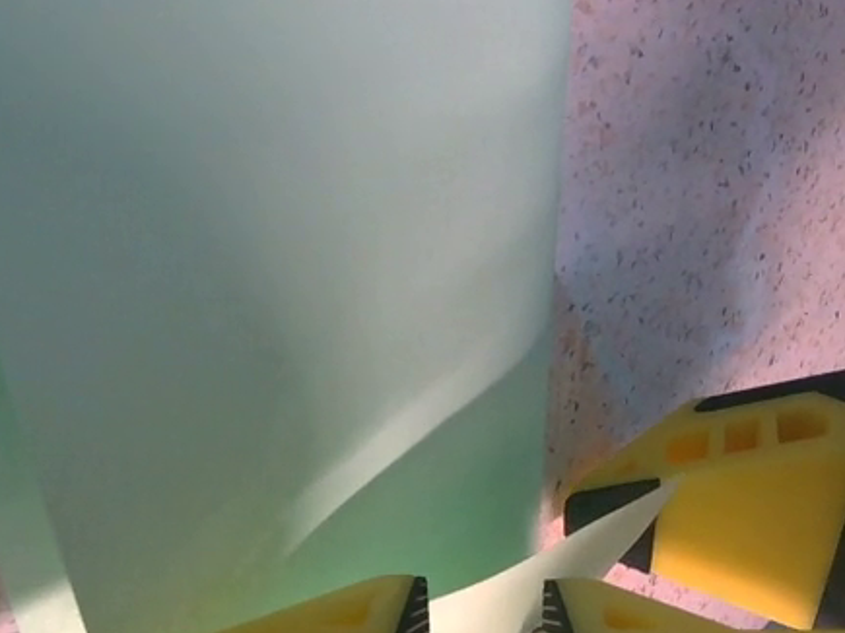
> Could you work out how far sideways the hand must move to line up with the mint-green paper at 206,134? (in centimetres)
Looks like 3.3 cm to the left.
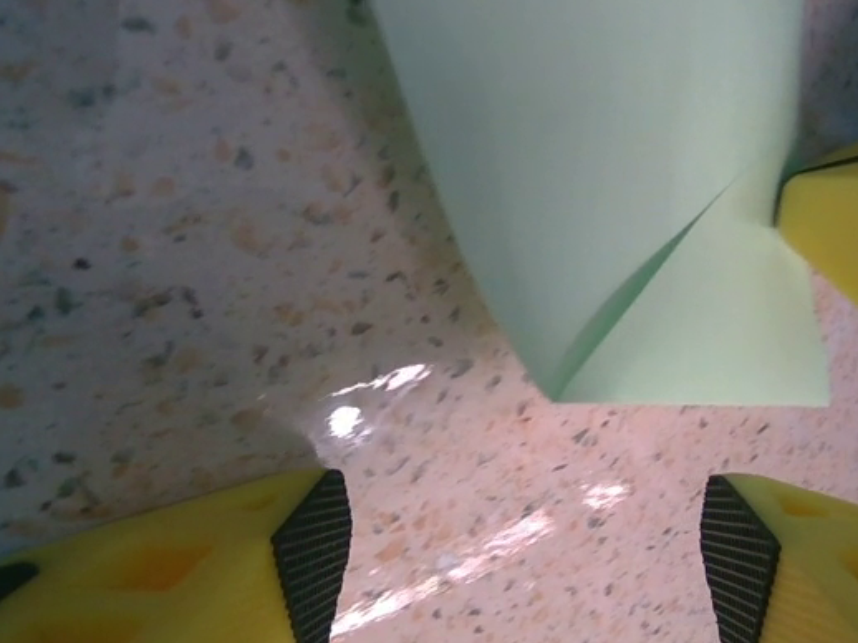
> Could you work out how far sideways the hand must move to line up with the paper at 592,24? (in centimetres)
Looks like 1.0 cm to the right.
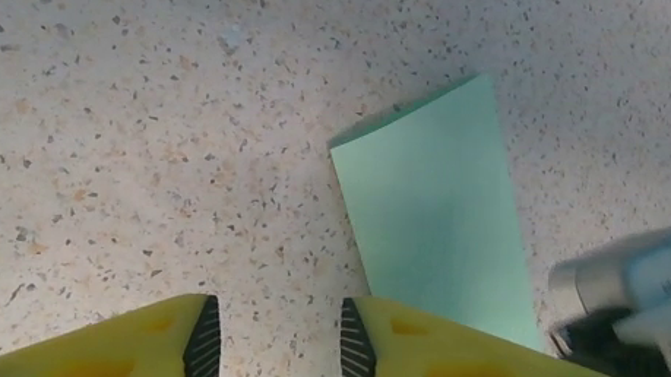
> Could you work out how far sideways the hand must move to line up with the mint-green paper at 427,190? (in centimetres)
Looks like 6.4 cm to the right.
